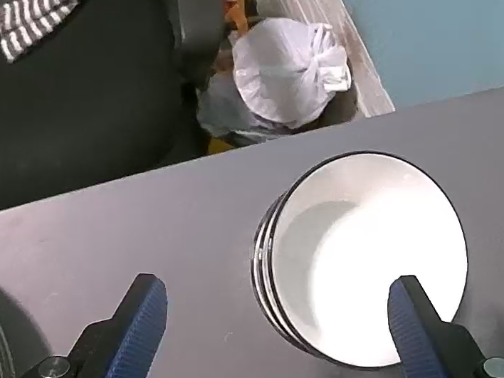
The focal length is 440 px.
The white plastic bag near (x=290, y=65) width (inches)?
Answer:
7.0 inches
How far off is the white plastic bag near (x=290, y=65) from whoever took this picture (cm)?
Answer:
68.6 centimetres
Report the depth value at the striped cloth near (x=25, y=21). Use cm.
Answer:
51.4 centimetres
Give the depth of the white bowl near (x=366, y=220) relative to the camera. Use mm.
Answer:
236 millimetres
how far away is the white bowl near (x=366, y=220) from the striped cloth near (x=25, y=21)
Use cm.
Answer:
54.0 centimetres
